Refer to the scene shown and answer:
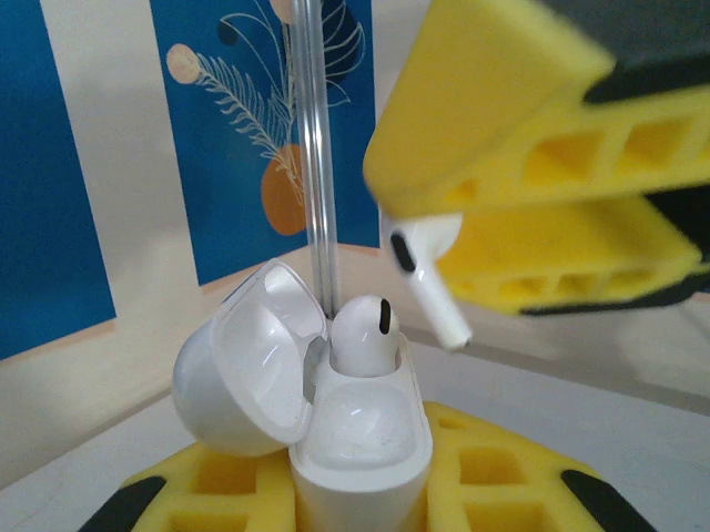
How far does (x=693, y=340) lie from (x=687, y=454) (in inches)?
6.67

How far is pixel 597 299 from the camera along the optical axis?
0.10 metres

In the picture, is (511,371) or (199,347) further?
(511,371)

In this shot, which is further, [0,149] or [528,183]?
[0,149]

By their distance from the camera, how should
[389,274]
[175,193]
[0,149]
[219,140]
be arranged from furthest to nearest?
[389,274] > [219,140] > [175,193] > [0,149]

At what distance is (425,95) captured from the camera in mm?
69

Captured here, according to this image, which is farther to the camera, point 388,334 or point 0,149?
point 0,149

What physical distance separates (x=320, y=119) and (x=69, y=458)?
0.62 meters

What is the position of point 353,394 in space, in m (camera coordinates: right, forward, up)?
(0.000, 0.068, -0.020)

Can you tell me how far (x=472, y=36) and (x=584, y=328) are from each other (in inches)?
25.85

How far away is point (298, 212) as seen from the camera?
81.1 centimetres

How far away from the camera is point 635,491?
40.7 centimetres

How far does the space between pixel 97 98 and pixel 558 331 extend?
687 millimetres

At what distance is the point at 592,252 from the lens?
0.09 m

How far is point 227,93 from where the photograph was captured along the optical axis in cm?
64.9

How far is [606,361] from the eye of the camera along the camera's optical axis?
61.9 cm

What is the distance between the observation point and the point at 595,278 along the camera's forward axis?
0.312 ft

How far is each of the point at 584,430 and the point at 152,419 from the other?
0.52 metres

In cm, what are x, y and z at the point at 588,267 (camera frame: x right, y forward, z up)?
(4.8, 9.0, 0.0)

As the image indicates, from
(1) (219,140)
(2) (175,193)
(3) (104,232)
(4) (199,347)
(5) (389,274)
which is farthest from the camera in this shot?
(5) (389,274)

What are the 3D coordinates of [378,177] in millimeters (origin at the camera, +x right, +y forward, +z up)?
(4, 77, 15)

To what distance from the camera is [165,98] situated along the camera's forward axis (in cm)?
56.9
